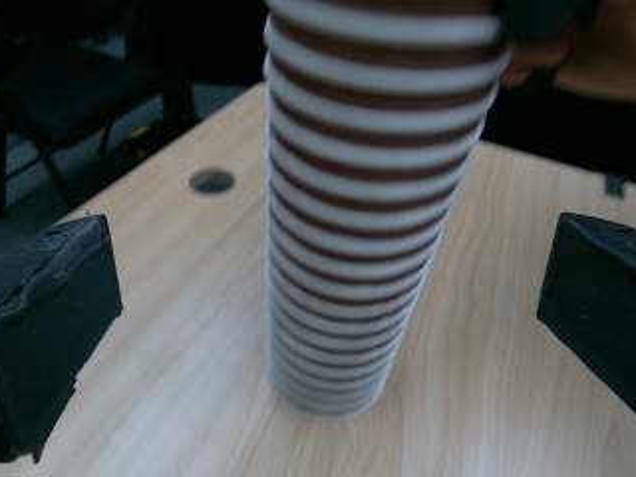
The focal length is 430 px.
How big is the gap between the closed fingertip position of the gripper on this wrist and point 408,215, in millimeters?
65

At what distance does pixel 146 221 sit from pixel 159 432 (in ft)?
0.695

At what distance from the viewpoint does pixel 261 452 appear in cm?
26.9

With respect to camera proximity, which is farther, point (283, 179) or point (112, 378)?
point (112, 378)

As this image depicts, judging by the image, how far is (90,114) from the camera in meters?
0.983

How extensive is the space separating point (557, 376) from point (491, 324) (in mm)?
58

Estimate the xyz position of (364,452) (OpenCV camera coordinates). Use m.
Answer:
(0.030, 0.136, 0.275)

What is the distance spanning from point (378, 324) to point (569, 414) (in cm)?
19.0

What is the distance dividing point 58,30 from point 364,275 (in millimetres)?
980

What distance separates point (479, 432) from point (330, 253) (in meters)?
0.195

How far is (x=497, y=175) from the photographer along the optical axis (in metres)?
0.526

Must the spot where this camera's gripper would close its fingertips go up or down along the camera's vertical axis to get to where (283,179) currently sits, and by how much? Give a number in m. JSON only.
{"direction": "up", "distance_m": 0.030}

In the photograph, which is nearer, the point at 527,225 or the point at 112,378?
the point at 112,378

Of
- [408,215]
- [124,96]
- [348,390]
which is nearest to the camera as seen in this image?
[408,215]

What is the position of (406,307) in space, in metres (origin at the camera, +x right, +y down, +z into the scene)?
(0.045, 0.035, 0.220)

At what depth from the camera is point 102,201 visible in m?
0.429

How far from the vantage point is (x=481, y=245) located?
1.414ft

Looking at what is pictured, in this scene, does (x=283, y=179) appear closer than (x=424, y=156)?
No

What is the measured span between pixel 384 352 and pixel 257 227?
0.713 ft

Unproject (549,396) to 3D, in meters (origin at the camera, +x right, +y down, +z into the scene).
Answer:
(0.167, 0.114, 0.318)

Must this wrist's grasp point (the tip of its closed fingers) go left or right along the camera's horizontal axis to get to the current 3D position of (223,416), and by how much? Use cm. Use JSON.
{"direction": "left", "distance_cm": 6.8}

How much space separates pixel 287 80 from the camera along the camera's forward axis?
0.145m

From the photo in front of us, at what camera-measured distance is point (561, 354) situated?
1.133 feet

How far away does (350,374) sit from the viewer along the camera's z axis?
9.63 inches

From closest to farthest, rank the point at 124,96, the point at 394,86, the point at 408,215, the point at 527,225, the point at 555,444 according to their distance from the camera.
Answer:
the point at 394,86, the point at 408,215, the point at 555,444, the point at 527,225, the point at 124,96

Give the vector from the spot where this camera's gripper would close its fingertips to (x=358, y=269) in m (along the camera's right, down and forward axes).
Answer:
(0.012, 0.007, 0.072)

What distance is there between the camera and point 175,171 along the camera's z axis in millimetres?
478
